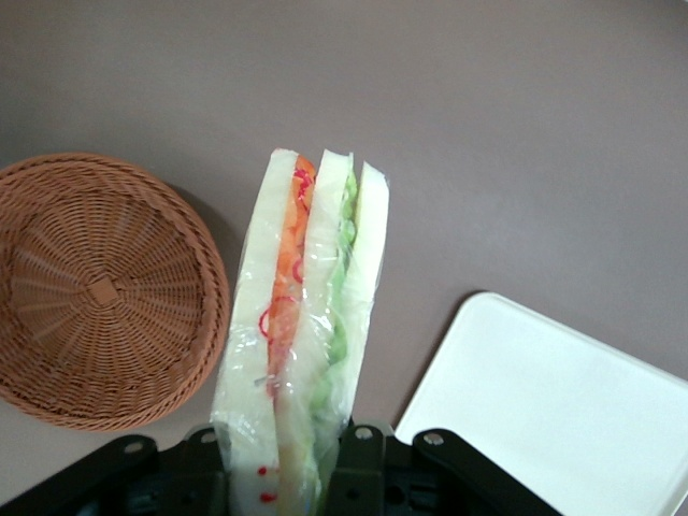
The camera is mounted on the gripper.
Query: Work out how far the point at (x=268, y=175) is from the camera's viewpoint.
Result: about 15.6 cm
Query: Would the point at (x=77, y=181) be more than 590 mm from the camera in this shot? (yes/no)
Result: no
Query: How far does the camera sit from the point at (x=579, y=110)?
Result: about 45.6 cm
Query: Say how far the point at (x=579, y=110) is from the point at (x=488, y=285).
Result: about 21.7 cm
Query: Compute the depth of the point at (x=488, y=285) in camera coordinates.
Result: about 48.5 cm
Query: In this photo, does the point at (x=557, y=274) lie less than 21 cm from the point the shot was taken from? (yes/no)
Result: no
